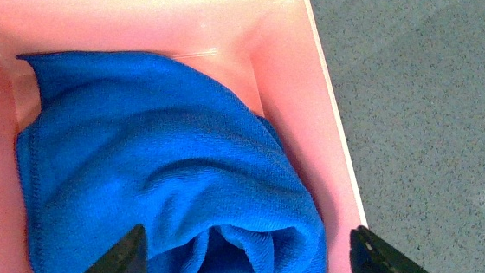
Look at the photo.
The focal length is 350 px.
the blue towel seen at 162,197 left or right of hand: Left.
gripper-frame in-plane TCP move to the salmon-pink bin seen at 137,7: Left by 6.3 cm and up by 4.0 cm.
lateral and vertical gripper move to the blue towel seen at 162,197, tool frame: Left by 4.5 cm and down by 7.7 cm.
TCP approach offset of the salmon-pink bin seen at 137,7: 18.7 cm.
